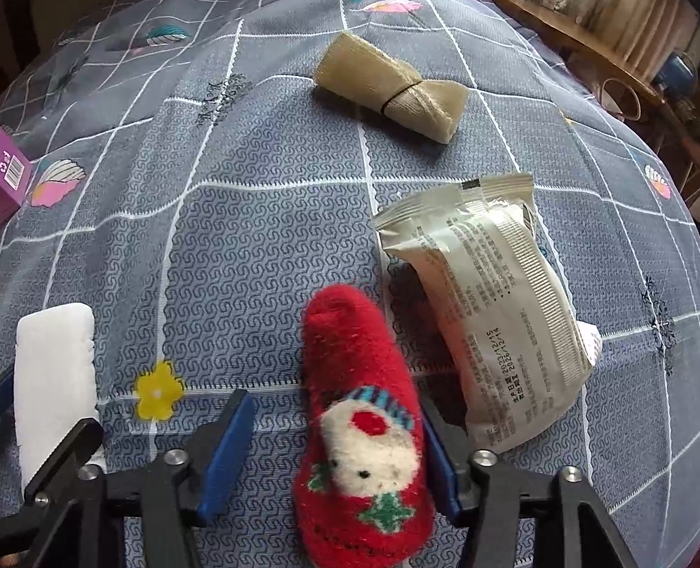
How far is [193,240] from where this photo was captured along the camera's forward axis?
5.74 inches

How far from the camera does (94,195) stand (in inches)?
6.14

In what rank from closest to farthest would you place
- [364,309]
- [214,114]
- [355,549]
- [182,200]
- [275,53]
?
1. [355,549]
2. [364,309]
3. [182,200]
4. [214,114]
5. [275,53]

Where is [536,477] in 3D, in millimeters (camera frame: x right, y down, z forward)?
(54, 52, 64)

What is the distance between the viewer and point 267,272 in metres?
0.143

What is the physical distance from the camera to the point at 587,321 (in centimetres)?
14.4

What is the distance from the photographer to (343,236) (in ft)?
0.501

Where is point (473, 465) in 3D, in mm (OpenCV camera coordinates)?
(33, 46, 67)

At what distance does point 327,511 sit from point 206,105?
261 millimetres

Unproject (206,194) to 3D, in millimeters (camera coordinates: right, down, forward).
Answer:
(-79, -52, 158)

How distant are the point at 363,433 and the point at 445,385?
0.062 m

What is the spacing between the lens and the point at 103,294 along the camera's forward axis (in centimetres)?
12.9

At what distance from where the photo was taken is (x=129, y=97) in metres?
0.207

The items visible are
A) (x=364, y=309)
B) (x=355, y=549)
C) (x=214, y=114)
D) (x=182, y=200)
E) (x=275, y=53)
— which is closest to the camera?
(x=355, y=549)

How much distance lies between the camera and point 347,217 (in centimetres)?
15.8

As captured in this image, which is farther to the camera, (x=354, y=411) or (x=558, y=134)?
(x=558, y=134)

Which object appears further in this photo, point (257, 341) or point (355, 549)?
point (257, 341)

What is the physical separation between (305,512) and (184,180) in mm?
181

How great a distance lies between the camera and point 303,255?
14.7 cm

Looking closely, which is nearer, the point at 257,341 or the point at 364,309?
the point at 364,309

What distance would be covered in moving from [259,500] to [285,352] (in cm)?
6.5

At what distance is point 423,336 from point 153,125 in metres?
0.228
